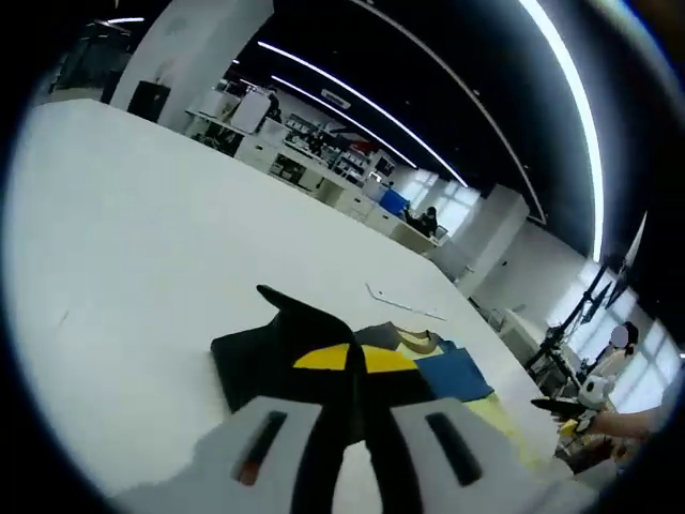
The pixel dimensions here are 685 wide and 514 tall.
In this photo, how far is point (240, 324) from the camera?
0.242 m

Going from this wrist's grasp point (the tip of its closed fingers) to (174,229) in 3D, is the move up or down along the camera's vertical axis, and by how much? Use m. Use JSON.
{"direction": "up", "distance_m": 0.089}

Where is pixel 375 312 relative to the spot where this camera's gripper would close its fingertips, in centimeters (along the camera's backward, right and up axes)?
(-30.3, 4.6, -6.5)

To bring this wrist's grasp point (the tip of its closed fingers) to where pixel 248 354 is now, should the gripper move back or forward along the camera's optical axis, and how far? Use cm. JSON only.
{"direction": "forward", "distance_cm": 5.7}

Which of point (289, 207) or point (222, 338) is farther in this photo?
point (289, 207)

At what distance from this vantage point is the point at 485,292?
4324mm

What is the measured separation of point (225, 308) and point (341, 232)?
1.732 ft

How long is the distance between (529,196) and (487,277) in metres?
2.042

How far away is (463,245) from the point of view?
4149 mm

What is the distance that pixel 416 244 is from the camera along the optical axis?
9.733ft

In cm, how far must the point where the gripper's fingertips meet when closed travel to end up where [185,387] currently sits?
16.9

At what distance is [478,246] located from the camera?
151.03 inches

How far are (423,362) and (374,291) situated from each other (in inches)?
7.69

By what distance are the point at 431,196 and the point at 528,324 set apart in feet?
15.273

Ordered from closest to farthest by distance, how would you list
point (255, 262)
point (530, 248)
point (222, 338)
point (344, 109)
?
point (222, 338), point (255, 262), point (530, 248), point (344, 109)

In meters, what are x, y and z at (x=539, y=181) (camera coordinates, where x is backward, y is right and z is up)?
(-2.822, 3.320, 1.260)

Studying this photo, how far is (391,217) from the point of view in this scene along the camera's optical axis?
2.543 metres

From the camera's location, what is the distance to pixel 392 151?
5.689 meters

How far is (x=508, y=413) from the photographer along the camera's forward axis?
31.4cm

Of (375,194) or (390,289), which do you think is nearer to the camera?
(390,289)

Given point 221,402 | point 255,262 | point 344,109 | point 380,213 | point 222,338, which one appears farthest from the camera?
point 344,109

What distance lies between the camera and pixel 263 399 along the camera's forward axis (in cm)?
6.3

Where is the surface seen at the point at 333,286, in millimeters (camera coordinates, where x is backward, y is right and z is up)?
(-422, -36, -63)

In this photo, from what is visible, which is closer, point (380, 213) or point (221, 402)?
point (221, 402)

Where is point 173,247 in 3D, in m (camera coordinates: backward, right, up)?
(-0.269, -0.276, 0.007)

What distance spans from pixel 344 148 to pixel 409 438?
6.069m

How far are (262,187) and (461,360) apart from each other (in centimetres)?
75.0
